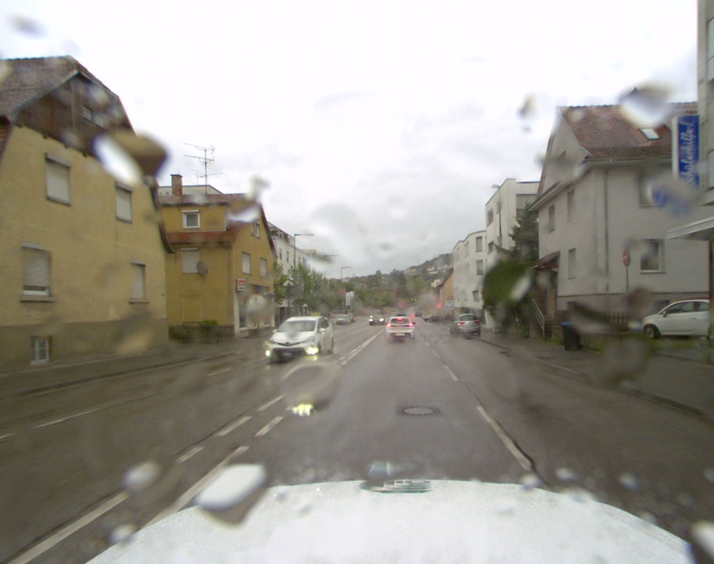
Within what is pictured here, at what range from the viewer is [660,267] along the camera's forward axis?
1820 centimetres

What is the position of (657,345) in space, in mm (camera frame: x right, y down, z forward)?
(10563, 2204, 14525)

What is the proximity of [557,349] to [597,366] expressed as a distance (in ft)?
16.2

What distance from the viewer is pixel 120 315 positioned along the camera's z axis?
18.0m

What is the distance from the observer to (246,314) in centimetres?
3225

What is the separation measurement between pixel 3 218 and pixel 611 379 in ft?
54.1

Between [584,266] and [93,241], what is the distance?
20.2m

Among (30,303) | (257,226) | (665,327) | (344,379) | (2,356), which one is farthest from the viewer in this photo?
(257,226)

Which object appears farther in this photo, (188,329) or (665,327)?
(188,329)

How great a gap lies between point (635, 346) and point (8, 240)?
19.7m

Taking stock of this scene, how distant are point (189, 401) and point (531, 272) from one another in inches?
860

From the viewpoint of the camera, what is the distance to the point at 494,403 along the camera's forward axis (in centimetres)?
724

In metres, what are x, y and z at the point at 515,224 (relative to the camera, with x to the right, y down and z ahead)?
(11.88, -4.19, 32.25)

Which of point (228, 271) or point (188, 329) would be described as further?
point (228, 271)

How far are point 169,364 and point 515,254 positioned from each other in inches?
862

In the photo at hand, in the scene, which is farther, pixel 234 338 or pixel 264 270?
pixel 264 270

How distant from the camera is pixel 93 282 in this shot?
54.9ft

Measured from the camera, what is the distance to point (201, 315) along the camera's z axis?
97.1ft

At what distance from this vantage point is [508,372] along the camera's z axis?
1094cm

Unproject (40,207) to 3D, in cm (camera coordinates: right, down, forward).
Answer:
(-979, -224, 1468)

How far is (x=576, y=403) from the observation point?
7.12m

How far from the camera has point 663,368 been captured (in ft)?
34.0

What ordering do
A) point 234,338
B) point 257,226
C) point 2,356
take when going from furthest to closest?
1. point 257,226
2. point 234,338
3. point 2,356
